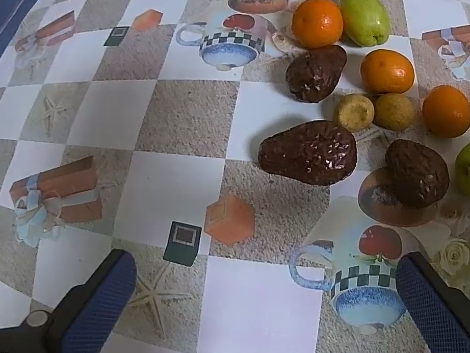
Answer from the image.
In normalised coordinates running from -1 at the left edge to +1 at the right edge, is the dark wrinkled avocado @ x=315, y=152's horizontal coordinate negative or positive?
positive
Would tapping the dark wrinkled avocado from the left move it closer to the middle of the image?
no
